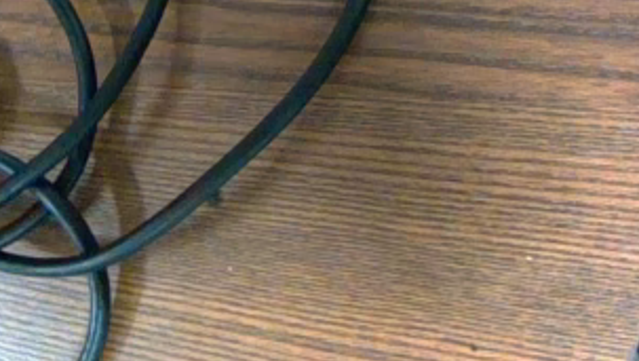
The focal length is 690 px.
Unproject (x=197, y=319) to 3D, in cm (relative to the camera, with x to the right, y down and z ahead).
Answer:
(-3.4, 3.8, 19.3)

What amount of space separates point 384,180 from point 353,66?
0.032 metres

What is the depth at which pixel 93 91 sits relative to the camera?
198 millimetres

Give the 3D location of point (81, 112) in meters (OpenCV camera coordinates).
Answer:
(-0.067, -0.019, 0.189)

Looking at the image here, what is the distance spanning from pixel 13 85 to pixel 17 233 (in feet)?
0.168

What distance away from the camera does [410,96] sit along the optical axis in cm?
18.1

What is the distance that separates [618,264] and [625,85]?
0.043 m

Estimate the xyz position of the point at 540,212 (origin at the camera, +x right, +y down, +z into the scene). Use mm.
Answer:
(54, 7, 171)

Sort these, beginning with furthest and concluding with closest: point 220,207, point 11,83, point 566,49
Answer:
1. point 11,83
2. point 220,207
3. point 566,49

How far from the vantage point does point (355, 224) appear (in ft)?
0.600

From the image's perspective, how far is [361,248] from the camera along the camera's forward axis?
18.2cm

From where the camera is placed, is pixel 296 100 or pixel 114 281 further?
pixel 114 281

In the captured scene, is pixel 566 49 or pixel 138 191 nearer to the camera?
pixel 566 49

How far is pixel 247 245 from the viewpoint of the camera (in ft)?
0.626

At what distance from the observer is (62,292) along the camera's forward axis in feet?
0.674

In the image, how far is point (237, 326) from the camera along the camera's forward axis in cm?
19.0

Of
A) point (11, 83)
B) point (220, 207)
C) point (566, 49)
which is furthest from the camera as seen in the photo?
point (11, 83)

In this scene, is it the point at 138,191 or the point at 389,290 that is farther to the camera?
the point at 138,191

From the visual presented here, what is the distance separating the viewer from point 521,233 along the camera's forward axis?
172 millimetres

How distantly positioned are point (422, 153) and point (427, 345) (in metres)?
0.048

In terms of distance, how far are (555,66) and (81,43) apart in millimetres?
133

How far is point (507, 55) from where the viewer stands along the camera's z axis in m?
0.175

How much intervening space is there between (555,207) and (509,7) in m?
0.052
